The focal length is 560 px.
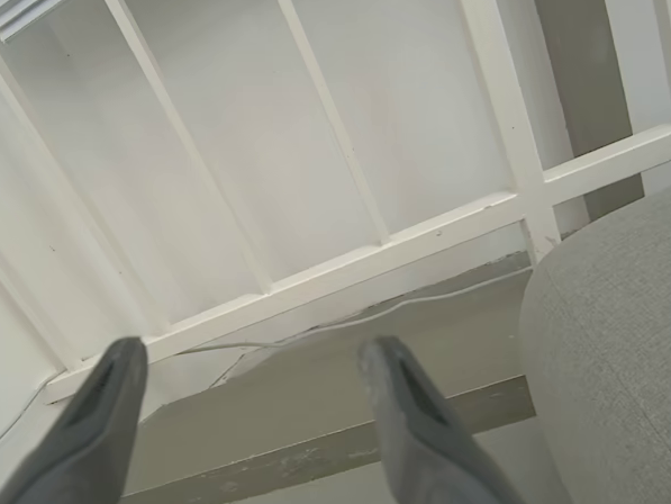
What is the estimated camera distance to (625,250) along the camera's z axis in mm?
441

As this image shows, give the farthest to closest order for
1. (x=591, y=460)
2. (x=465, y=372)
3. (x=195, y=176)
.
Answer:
(x=195, y=176) → (x=465, y=372) → (x=591, y=460)

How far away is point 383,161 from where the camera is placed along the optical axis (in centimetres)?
103.2

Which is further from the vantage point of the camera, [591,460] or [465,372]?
[465,372]

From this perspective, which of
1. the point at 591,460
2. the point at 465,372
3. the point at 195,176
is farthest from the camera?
the point at 195,176

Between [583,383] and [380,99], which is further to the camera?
[380,99]

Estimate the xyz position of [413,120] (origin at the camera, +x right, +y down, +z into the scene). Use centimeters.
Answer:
(12.8, -22.1, 100.6)

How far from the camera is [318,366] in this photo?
96.2cm

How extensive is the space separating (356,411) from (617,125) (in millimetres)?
607

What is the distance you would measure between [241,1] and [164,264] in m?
0.49

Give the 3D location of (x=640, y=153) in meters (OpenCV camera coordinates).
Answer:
(0.381, -0.121, 0.786)

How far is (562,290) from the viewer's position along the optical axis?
46.1 cm

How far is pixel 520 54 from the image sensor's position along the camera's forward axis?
0.99 metres

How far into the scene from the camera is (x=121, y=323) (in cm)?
100.0

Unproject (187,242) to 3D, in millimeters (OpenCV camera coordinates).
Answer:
(-287, -20, 1055)

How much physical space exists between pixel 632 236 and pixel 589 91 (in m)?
0.59

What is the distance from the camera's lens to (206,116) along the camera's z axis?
3.253 ft

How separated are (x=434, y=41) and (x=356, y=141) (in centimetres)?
19.4

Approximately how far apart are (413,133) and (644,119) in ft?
1.13

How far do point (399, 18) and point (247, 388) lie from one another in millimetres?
669

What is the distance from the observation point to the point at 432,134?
3.328 ft

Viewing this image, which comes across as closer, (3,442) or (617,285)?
(617,285)

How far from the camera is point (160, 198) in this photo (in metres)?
1.02
